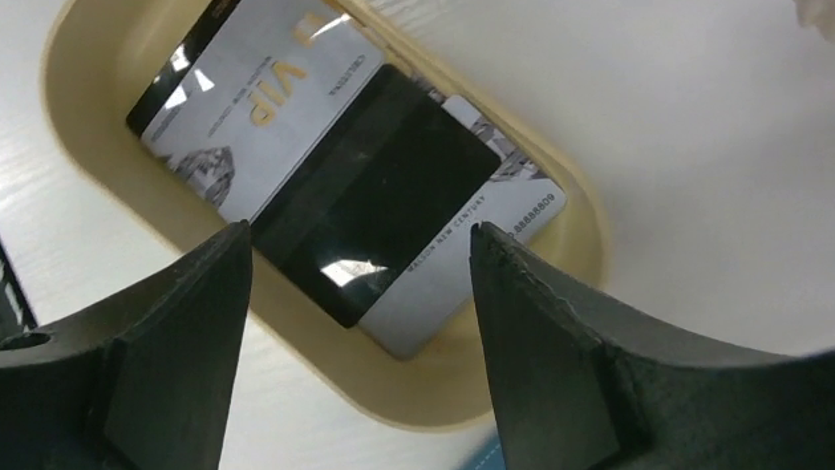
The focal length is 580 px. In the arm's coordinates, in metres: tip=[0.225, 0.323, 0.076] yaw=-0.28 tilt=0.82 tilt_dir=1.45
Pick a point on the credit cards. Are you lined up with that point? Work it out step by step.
Credit cards: at (390, 178)
Spot straight below the gripper: (386, 202)
Error right in the image ≈ 0.002 m
Error up in the image ≈ 0.008 m
Image right, in the arm's axes = (cos(yaw), sin(yaw)) = (cos(-0.28), sin(-0.28)) = (0.961, -0.276)
Image up, in the arm's axes = (-sin(yaw), cos(yaw)) = (0.276, 0.961)
Move = error right · image right + error up · image up = 0.002 · (0.961, -0.276) + 0.008 · (0.276, 0.961) = (0.004, 0.007) m
New position = tip + move = (0.225, 0.323) + (0.004, 0.007) = (0.229, 0.330) m
Length of the move = √(0.004² + 0.007²) = 0.008 m
Lined up (within 0.02 m)? 0.008 < 0.02, so yes
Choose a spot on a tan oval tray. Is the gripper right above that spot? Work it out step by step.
Tan oval tray: at (402, 405)
Spot straight below the gripper: (386, 202)
Error right in the image ≈ 0.010 m
Error up in the image ≈ -0.063 m
Image right, in the arm's axes = (cos(yaw), sin(yaw)) = (cos(-0.28), sin(-0.28)) = (0.961, -0.276)
Image up, in the arm's axes = (-sin(yaw), cos(yaw)) = (0.276, 0.961)
Move = error right · image right + error up · image up = 0.010 · (0.961, -0.276) + (-0.063) · (0.276, 0.961) = (-0.008, -0.063) m
New position = tip + move = (0.225, 0.323) + (-0.008, -0.063) = (0.217, 0.260) m
Length of the move = √((-0.008)² + (-0.063)²) = 0.064 m
Lined up (within 0.02 m)? 0.064 ≥ 0.02, so no
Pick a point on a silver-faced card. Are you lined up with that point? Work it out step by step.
Silver-faced card: at (258, 100)
Spot straight below the gripper: (386, 202)
Error right in the image ≈ -0.047 m
Error up in the image ≈ 0.036 m
Image right, in the arm's axes = (cos(yaw), sin(yaw)) = (cos(-0.28), sin(-0.28)) = (0.961, -0.276)
Image up, in the arm's axes = (-sin(yaw), cos(yaw)) = (0.276, 0.961)
Move = error right · image right + error up · image up = -0.047 · (0.961, -0.276) + 0.036 · (0.276, 0.961) = (-0.035, 0.048) m
New position = tip + move = (0.225, 0.323) + (-0.035, 0.048) = (0.190, 0.371) m
Length of the move = √((-0.035)² + 0.048²) = 0.059 m
Lined up (within 0.02 m)? 0.059 ≥ 0.02, so no
